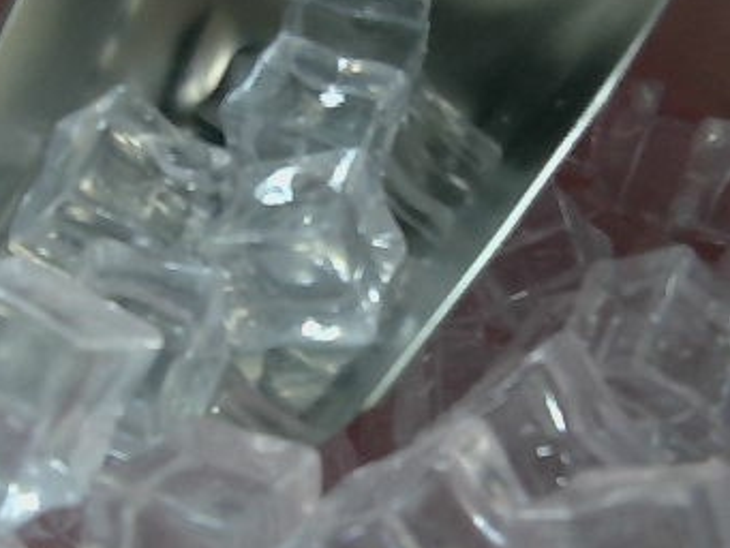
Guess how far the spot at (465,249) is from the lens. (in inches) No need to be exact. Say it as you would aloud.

seven inches

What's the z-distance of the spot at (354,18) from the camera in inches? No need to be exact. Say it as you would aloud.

seven inches

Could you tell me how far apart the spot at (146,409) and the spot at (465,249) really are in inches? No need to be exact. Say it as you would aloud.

two inches

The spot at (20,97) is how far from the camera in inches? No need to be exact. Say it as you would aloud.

seven inches

